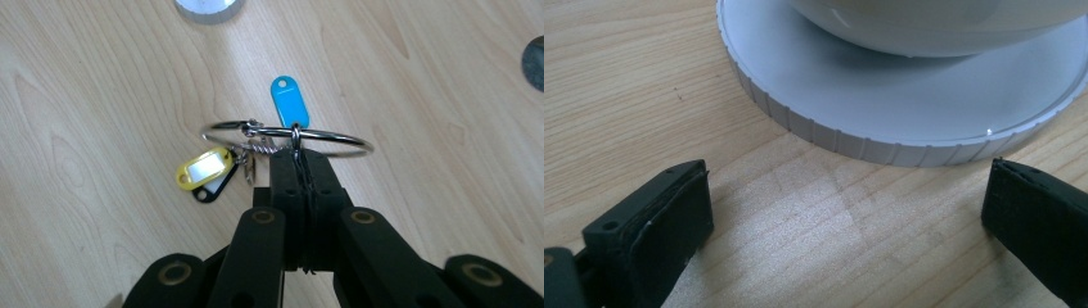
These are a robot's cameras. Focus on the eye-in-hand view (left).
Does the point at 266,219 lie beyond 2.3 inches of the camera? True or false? True.
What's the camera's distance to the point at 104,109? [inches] About 8.5 inches.
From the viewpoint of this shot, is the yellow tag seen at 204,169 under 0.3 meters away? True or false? True.
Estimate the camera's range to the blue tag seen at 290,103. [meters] About 0.217 meters.
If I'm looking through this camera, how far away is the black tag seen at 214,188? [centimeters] About 21.6 centimeters.
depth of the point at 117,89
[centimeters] About 21.8 centimeters.
